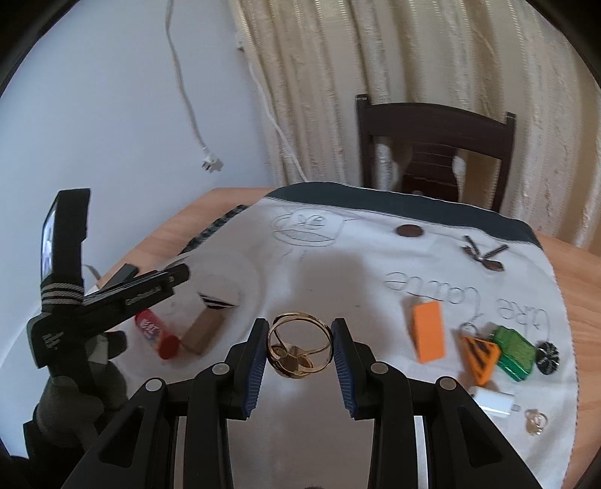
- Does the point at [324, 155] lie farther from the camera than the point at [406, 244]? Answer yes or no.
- Yes.
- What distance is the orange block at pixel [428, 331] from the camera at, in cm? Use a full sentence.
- The distance between the lens and the orange block at pixel [428, 331] is 19.2 centimeters.
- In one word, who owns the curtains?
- Unknown
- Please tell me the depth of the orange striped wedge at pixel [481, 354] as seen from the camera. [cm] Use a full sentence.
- Along the camera's viewing axis, the orange striped wedge at pixel [481, 354] is 15.1 centimeters out.
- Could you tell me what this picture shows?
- A black gripper reaches over a table covered with a white cloth with drawings on it and an assortment of small objects, with another black device on the left and curtains in the background.
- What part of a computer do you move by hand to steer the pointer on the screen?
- The mouse
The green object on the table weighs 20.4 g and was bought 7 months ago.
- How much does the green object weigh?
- The green object weighs 20.4 g.
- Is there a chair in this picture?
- Yes, there is a dark wooden chair behind the table.
